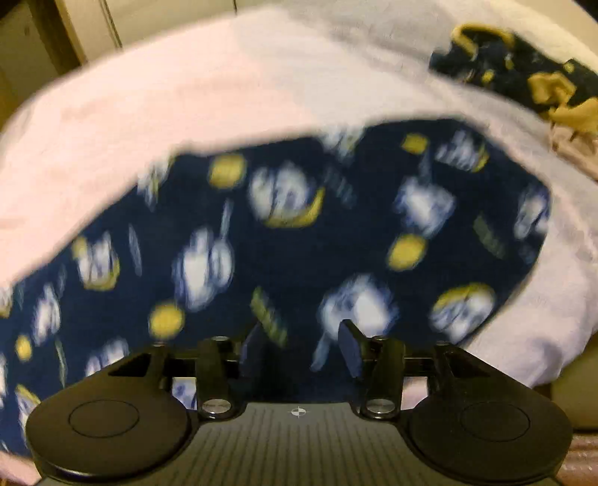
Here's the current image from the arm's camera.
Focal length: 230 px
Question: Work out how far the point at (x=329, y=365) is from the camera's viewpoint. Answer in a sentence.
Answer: Seen from the camera, the point at (x=329, y=365) lies at a depth of 13 cm.

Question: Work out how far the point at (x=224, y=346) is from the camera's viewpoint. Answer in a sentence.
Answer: Seen from the camera, the point at (x=224, y=346) lies at a depth of 9 cm.

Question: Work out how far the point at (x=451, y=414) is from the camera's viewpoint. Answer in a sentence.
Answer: Seen from the camera, the point at (x=451, y=414) lies at a depth of 4 cm.

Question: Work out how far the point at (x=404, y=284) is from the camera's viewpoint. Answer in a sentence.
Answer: Seen from the camera, the point at (x=404, y=284) lies at a depth of 15 cm.

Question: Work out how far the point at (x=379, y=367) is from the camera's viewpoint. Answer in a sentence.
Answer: Seen from the camera, the point at (x=379, y=367) lies at a depth of 7 cm.

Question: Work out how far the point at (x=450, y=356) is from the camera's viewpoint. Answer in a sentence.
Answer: Seen from the camera, the point at (x=450, y=356) lies at a depth of 7 cm.

